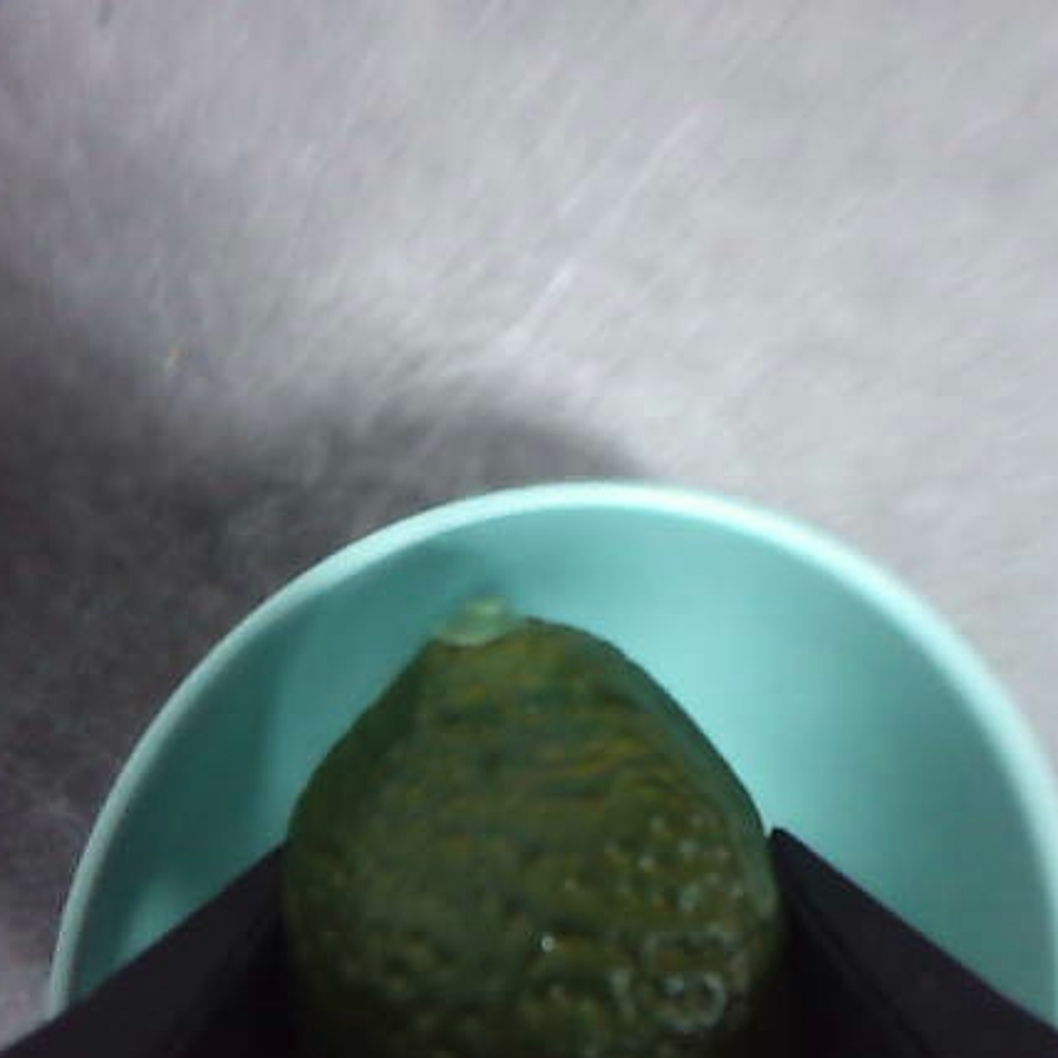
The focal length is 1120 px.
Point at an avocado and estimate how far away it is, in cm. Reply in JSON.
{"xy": [533, 922], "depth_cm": 8.3}
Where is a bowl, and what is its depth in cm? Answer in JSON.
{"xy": [875, 742], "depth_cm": 16.0}
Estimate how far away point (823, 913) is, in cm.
10.1
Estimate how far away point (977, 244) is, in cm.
21.5
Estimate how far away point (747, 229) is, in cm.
20.5
